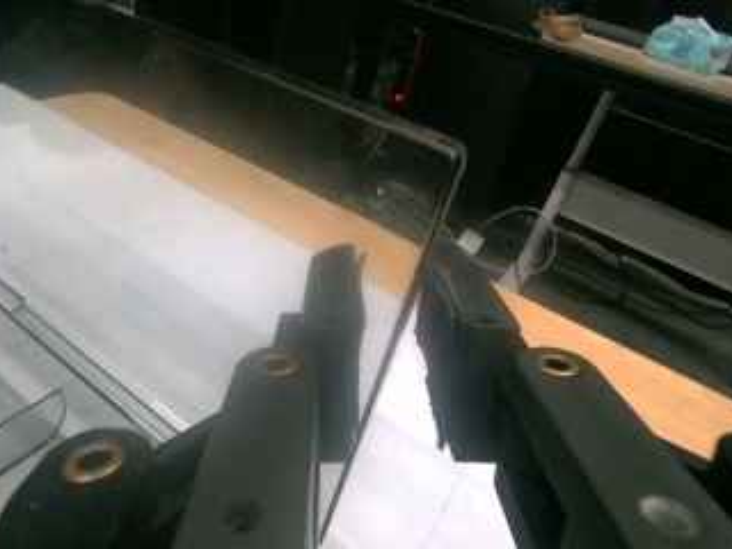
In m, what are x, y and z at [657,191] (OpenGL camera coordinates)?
(0.799, 0.230, -1.385)

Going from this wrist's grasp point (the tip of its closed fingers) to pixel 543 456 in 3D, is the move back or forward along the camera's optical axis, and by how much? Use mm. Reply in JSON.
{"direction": "back", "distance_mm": 54}

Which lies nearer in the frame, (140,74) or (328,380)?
(328,380)

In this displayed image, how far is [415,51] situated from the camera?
1834mm

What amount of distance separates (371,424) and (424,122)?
5.672 feet

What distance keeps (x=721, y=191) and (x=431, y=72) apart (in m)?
0.973

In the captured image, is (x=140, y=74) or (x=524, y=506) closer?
(x=524, y=506)

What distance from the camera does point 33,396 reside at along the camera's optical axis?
0.696 ft

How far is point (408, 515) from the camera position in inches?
8.15

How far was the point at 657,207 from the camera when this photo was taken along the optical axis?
1401 mm

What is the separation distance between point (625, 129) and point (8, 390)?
1485 millimetres

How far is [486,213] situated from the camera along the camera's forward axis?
5.452ft

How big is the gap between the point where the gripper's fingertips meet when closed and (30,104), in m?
0.158

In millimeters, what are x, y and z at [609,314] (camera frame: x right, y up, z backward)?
(760, -125, -1577)

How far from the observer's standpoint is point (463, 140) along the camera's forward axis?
1.654 m

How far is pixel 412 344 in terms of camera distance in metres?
0.291

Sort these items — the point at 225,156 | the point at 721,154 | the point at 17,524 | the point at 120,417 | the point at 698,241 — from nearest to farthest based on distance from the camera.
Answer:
1. the point at 17,524
2. the point at 225,156
3. the point at 120,417
4. the point at 721,154
5. the point at 698,241

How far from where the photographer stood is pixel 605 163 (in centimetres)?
141.3

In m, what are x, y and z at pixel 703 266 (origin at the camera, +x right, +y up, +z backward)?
(0.940, 0.023, -1.412)

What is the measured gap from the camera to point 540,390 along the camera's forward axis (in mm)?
64

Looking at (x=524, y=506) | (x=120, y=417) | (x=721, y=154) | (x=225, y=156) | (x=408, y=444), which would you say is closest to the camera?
(x=524, y=506)

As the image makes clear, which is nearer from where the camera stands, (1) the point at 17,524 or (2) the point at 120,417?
(1) the point at 17,524

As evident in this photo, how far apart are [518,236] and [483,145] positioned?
33.0cm

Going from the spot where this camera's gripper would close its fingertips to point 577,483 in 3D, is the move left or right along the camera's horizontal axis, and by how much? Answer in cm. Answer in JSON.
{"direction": "right", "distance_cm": 1.7}

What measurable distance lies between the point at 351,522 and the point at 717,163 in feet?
4.808

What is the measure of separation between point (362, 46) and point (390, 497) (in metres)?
1.742

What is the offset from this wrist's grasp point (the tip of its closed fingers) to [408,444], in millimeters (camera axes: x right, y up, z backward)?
(15, -74, -122)
